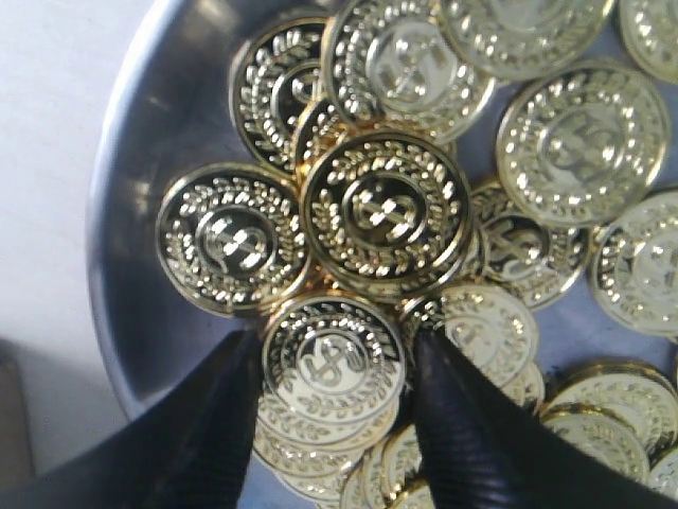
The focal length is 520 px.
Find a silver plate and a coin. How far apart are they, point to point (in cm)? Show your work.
Silver plate: at (167, 121), depth ≈ 10.6 cm
Coin: at (587, 127), depth ≈ 10.6 cm
Offset across the image ≈ 8.5 cm
Depth offset = 10.6 - 10.6 = 0.0 cm
Total distance = sqrt(offset across the image^2 + depth offset^2) = sqrt(8.5^2 + 0.0^2) = 8.5 cm
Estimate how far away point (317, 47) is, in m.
0.102
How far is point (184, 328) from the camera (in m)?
0.124
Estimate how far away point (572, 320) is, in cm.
12.4
